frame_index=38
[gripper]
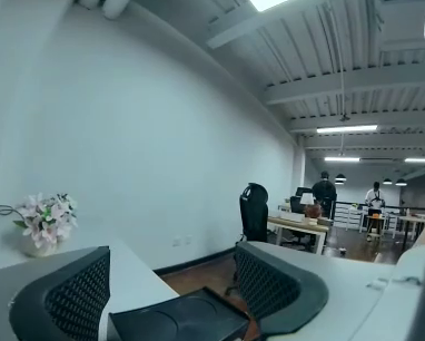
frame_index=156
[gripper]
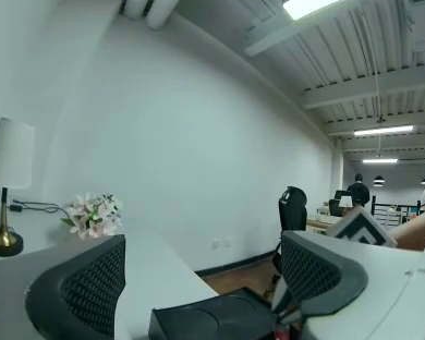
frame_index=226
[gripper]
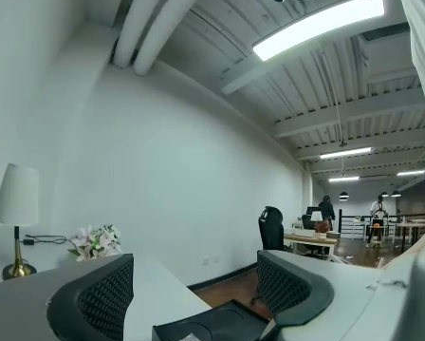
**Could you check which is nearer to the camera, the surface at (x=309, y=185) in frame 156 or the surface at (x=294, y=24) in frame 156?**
The closer one is the surface at (x=294, y=24) in frame 156.

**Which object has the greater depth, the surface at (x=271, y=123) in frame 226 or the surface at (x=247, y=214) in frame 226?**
The surface at (x=271, y=123) in frame 226, it's more distant.

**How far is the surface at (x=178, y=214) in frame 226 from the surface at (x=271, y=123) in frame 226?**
The distance is about 250.1 cm.

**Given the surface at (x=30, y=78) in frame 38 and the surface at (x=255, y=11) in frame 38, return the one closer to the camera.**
I'd say the surface at (x=30, y=78) in frame 38.

